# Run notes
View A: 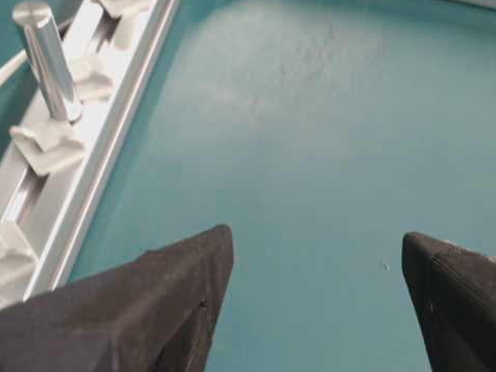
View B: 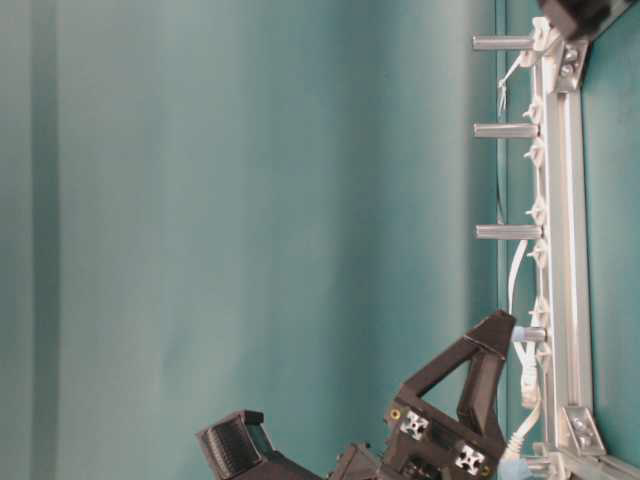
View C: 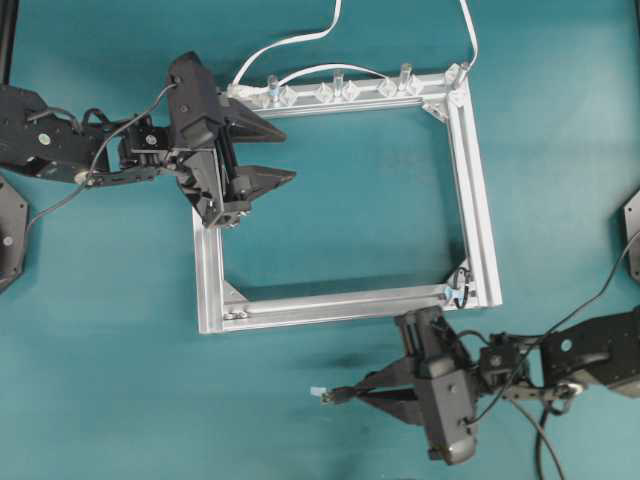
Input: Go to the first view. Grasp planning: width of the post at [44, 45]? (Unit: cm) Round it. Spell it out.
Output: One centimetre.
